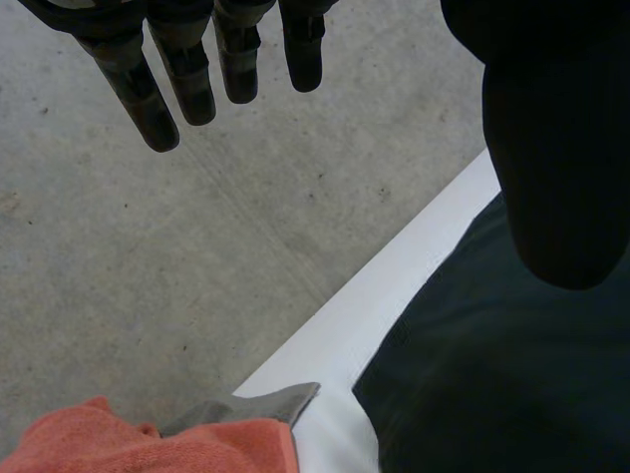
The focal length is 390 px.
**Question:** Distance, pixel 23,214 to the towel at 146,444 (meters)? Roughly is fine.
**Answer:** My estimate is 0.38 meters.

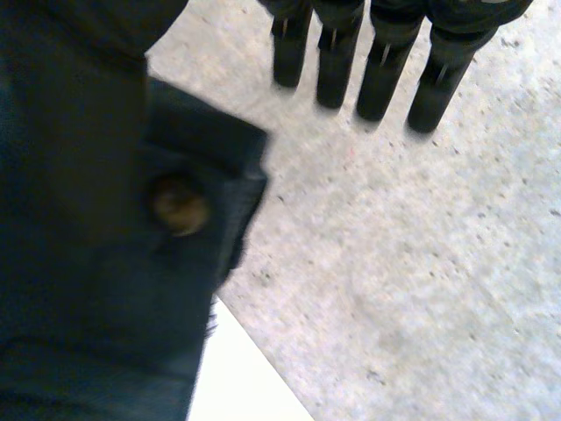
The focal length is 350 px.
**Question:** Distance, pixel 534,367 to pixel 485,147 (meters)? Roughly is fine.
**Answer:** My estimate is 0.31 meters.

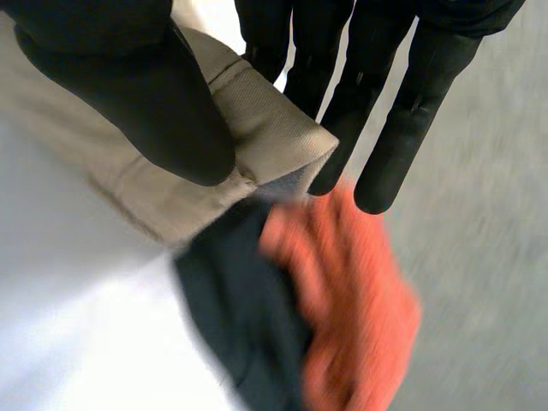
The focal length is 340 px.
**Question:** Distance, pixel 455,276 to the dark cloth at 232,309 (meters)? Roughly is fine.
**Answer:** My estimate is 0.51 meters.

